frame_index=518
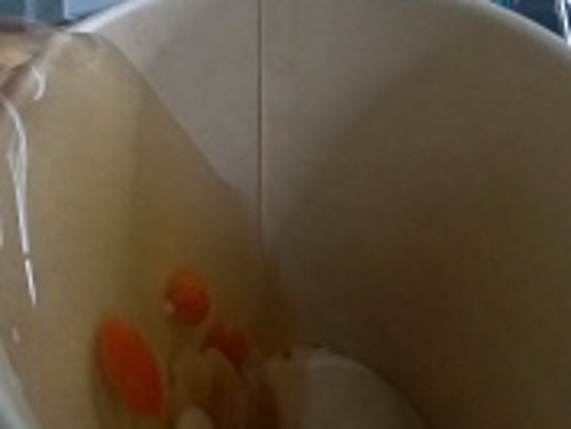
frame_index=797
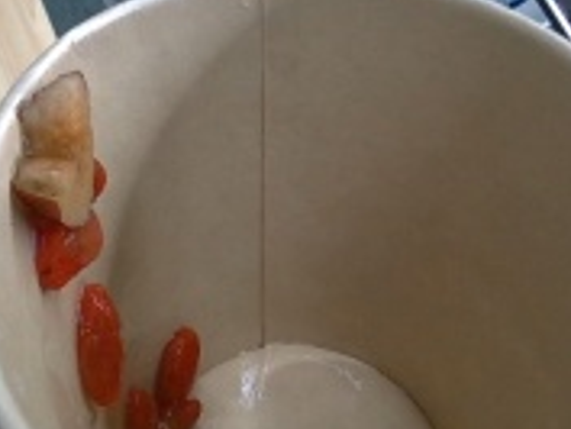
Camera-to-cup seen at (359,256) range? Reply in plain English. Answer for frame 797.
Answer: 14.3 cm from the camera.
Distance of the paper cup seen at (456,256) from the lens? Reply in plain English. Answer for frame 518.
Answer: Looks like 11.8 cm.
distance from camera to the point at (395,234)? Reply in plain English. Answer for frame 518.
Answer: Roughly 12.8 cm from the viewpoint.
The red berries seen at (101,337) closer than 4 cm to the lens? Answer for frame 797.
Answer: No
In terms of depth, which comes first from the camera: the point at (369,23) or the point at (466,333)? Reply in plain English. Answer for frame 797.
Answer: The point at (369,23).
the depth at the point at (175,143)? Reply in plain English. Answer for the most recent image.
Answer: 11.0 cm or so.
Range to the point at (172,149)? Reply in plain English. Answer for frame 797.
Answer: That's 11.0 cm.
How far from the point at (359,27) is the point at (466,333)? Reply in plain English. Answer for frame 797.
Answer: About 5.8 cm, straight-line.
